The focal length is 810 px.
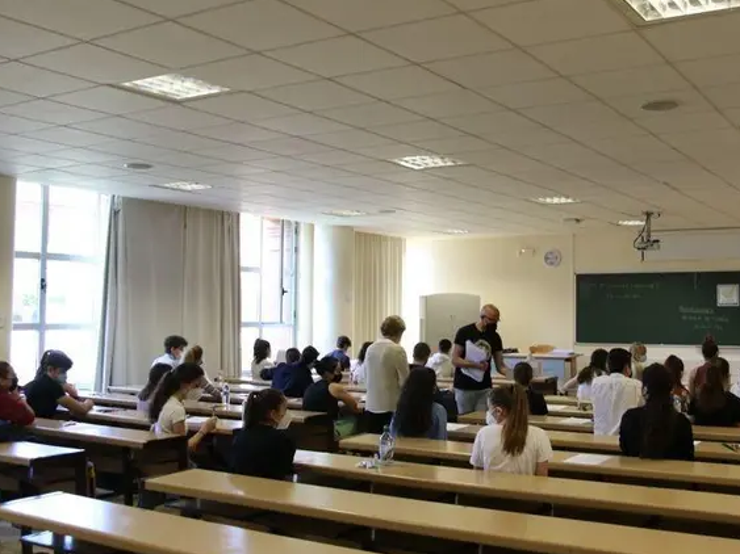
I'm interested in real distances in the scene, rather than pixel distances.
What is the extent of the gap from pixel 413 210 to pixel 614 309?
15.4ft

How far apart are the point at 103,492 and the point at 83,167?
3182mm

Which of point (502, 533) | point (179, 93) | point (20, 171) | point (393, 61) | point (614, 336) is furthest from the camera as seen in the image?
point (614, 336)

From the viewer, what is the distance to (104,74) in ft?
16.2

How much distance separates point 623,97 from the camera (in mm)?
5205

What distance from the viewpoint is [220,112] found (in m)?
5.86

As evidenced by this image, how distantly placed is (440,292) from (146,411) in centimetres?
972

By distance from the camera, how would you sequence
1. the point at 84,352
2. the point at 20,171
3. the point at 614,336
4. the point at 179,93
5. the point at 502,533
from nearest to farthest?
the point at 502,533, the point at 179,93, the point at 20,171, the point at 84,352, the point at 614,336

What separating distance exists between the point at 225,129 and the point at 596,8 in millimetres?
3466

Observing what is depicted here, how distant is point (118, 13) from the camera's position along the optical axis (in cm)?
393

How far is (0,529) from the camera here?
18.9 feet

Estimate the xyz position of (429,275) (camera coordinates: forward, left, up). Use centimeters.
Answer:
(1589, -116, 4)

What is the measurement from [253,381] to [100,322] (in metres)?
2.22

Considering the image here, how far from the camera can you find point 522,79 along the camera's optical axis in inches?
191

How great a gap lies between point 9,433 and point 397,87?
129 inches

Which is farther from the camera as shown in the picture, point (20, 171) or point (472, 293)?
point (472, 293)

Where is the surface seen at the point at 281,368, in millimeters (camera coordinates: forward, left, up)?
(7921, 845, -879)

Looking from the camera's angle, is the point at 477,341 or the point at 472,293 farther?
the point at 472,293

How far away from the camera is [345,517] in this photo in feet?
10.5

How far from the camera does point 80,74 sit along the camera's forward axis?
495 cm

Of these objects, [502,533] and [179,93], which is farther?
[179,93]

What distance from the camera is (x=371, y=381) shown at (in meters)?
6.69

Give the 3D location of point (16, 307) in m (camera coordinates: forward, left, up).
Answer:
(9.63, 4.08, -0.35)
